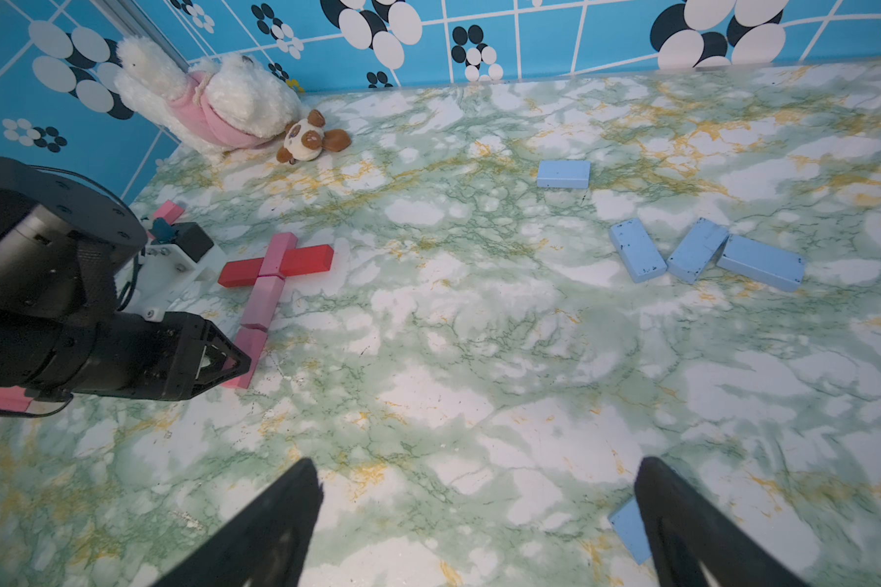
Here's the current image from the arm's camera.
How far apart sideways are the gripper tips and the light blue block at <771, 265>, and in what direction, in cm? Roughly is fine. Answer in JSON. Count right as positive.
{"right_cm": 27}
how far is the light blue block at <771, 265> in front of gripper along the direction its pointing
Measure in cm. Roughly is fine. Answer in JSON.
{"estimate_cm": 21}
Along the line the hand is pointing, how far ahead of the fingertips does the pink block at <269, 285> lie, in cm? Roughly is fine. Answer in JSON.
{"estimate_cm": 30}
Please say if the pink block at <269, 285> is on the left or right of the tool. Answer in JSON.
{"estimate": "left"}
